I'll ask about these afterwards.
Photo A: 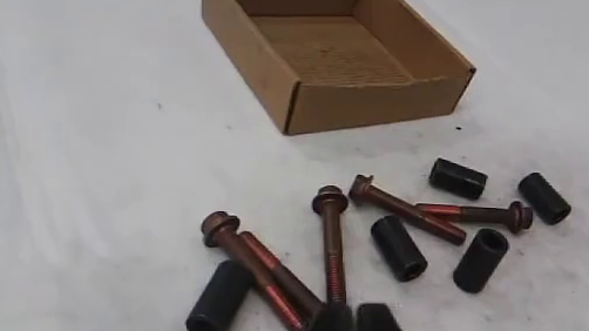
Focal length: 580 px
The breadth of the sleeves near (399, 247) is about 0.018 m.
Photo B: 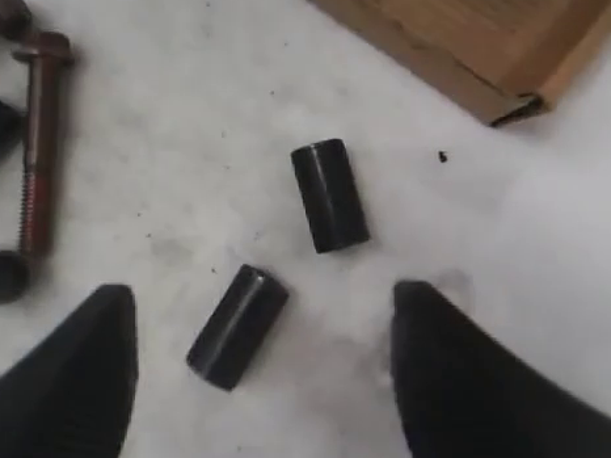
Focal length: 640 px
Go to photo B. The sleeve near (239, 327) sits 0.197 m from the camera.
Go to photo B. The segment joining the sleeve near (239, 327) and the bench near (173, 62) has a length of 0.094 m.
